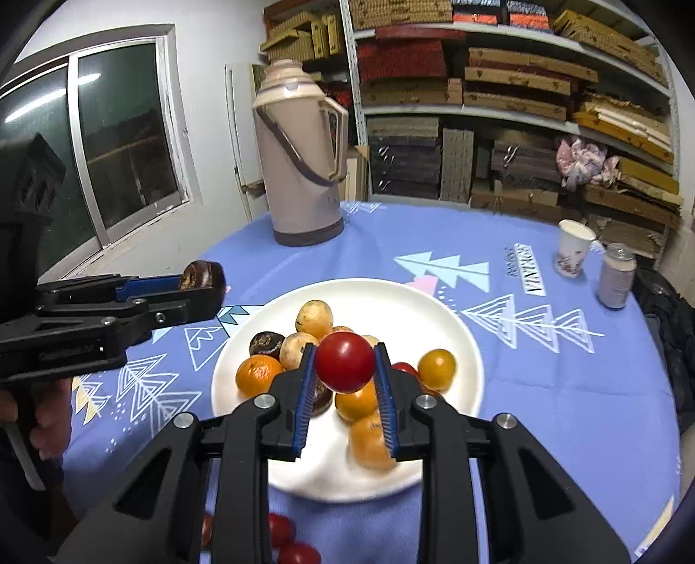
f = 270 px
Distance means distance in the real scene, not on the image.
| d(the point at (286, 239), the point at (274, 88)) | 0.310 m |
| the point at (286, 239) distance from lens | 0.539 m |
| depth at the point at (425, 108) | 1.050 m |
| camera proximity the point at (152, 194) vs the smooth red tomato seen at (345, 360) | the smooth red tomato seen at (345, 360) |
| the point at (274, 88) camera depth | 0.378 m |
